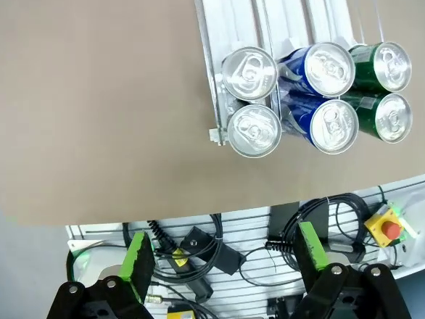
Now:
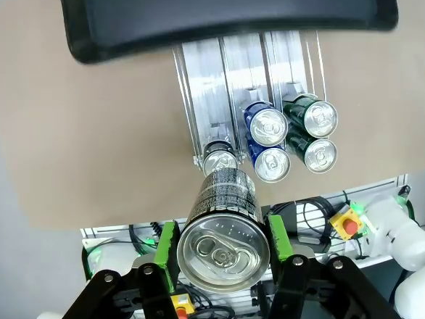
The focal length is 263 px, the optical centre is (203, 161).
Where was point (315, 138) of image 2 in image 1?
[387, 93]
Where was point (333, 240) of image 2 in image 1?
[367, 247]
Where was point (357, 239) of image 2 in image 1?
[394, 246]
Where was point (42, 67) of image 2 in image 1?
[26, 21]
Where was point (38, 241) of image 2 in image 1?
[31, 242]
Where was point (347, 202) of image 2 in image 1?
[384, 202]
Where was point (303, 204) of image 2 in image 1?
[336, 204]
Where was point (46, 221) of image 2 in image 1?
[21, 214]
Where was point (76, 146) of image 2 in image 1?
[57, 116]
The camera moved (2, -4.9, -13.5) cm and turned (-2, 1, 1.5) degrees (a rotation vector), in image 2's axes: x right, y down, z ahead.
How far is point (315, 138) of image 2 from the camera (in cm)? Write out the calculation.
Same point in image 1: (387, 93)
Lens distortion: too large to triangulate
Estimated depth ≈ 34.9 cm
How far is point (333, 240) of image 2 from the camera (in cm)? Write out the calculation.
Same point in image 1: (367, 247)
Lens distortion: too large to triangulate
Estimated depth ≈ 72.0 cm
